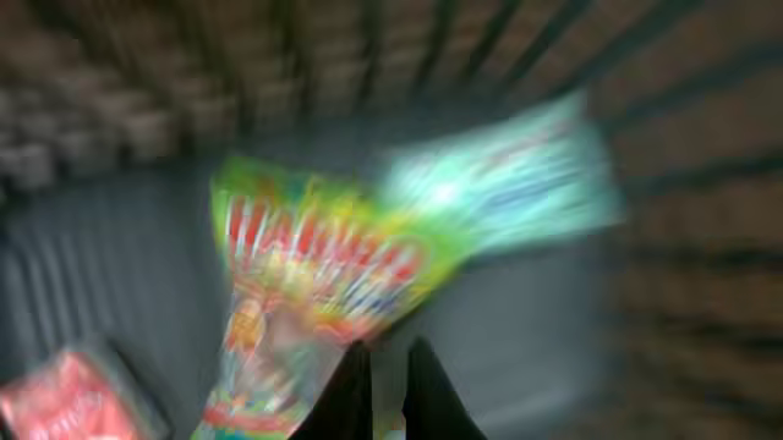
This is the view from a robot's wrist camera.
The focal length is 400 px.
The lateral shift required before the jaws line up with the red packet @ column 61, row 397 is 0.174 meters left.
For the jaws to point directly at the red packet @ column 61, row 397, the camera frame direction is down.
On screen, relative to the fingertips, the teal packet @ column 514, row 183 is higher.
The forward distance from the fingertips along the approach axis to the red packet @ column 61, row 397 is 0.074 meters.
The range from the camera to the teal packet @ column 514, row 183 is 0.235 meters.
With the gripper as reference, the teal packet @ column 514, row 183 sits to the right.
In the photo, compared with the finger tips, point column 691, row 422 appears lower.
